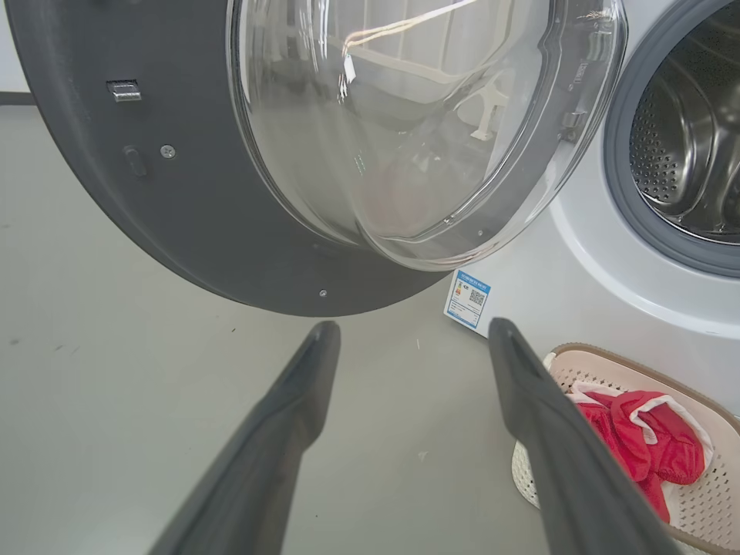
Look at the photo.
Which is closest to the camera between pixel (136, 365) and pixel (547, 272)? pixel (547, 272)
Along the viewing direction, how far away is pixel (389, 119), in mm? about 260 mm
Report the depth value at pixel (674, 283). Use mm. about 446 mm
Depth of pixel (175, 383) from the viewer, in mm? about 615 mm
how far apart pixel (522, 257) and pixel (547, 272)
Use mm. about 44 mm
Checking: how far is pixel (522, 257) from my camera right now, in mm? about 558 mm
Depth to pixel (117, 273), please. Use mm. about 789 mm
